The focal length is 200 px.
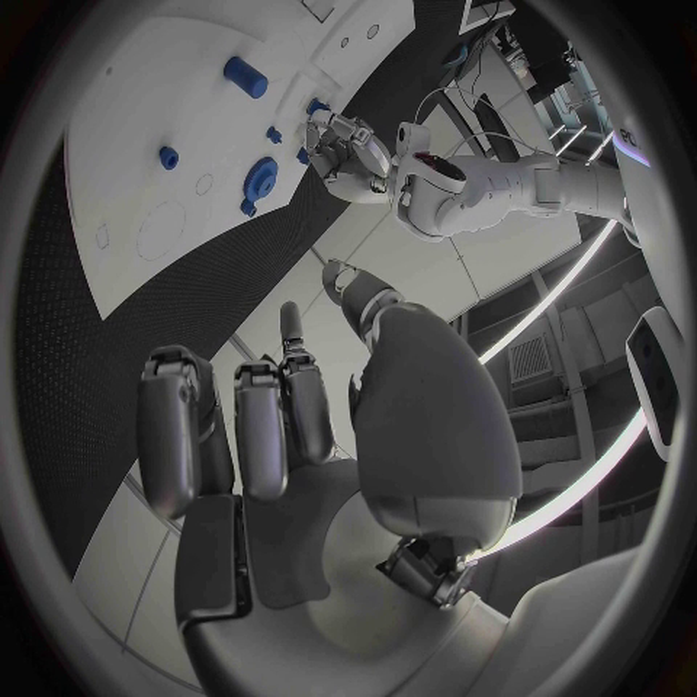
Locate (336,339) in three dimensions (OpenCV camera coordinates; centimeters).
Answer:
(-4.1, -4.5, 119.6)

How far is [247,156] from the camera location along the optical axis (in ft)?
0.602

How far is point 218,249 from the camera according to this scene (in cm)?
28.5

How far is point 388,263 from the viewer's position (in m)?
1.385

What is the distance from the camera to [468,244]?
1221 mm

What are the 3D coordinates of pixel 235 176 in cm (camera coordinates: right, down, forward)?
(-14.0, -18.0, 19.4)

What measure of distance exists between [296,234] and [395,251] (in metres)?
0.912

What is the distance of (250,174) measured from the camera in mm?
211

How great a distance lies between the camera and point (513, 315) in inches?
90.41

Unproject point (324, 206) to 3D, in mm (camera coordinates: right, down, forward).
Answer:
(-74, -453, 703)

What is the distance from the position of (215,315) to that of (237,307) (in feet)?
0.518

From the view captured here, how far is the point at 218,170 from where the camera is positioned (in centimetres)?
16.1

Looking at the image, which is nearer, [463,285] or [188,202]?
[188,202]

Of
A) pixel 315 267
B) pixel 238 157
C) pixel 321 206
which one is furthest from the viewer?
pixel 315 267

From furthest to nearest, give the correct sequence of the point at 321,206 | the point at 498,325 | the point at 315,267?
1. the point at 498,325
2. the point at 315,267
3. the point at 321,206

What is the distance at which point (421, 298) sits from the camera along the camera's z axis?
1.383m

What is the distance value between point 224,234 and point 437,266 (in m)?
1.432

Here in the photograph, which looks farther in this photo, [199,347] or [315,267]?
[315,267]

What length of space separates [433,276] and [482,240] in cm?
47.4

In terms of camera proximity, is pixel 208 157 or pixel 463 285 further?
pixel 463 285

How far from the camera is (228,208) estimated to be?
0.752ft

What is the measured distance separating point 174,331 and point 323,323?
91.7cm

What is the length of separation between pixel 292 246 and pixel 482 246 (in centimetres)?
138.4
